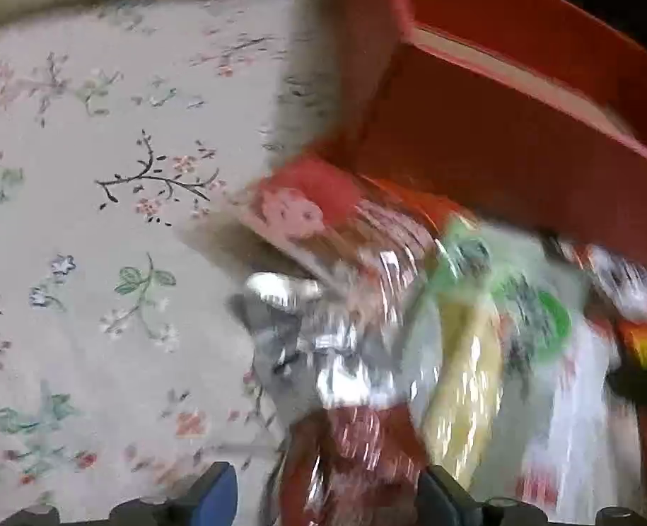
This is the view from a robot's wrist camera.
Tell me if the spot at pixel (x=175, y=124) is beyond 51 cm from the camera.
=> no
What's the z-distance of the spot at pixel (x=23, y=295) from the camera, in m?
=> roughly 0.164 m
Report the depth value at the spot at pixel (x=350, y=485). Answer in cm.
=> roughly 15.7 cm
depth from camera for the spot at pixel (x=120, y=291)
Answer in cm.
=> roughly 17.6 cm
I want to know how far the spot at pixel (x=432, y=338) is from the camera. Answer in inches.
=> roughly 7.8 in
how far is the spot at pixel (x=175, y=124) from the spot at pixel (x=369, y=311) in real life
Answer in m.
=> roughly 0.118 m
